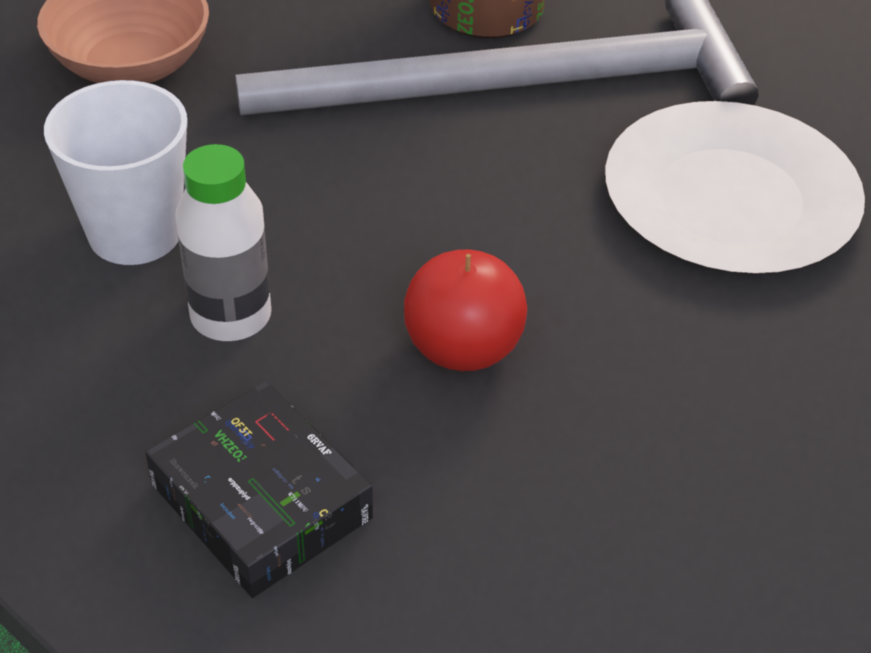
- nearer the camera, the bowl seen at [123, 36] or the bottle seen at [222, 246]: The bottle
- lens-to-cup seen at [129, 194] distance: 76 cm
- distance camera to point [154, 405]: 74 cm
- camera depth of the plate seen at [734, 186]: 86 cm
